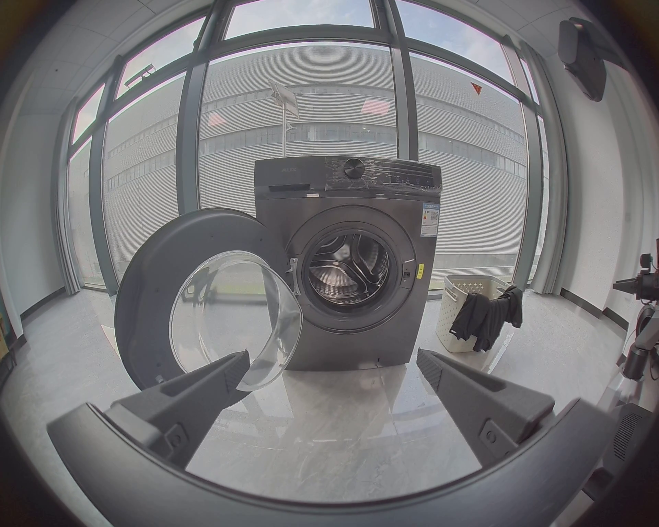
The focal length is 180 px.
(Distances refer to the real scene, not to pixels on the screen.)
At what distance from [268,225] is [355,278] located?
0.35 meters

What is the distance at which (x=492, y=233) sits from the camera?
3.961 feet

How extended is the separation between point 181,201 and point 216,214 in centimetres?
105.7

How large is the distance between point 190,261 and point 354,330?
0.56 meters

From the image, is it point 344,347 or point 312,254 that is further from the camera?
point 344,347

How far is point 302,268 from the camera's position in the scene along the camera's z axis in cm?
55.9

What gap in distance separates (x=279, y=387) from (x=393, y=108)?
169.8 centimetres

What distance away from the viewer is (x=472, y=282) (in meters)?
0.85

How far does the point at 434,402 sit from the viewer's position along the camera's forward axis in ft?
1.71

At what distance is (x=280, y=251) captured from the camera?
46.4 cm

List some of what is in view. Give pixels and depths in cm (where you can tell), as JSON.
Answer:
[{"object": "machine", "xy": [350, 260], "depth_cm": 62.6}, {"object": "open door", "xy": [205, 302]}]

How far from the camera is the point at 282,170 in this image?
45.8 cm

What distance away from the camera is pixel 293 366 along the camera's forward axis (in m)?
0.69

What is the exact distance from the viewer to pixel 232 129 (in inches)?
36.93

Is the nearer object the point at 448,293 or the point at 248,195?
the point at 448,293

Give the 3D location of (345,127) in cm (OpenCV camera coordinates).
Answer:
(10.5, -87.0, 96.5)

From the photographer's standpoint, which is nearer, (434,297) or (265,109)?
(265,109)

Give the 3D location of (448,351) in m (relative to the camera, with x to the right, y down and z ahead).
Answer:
(0.619, 0.457, 0.766)
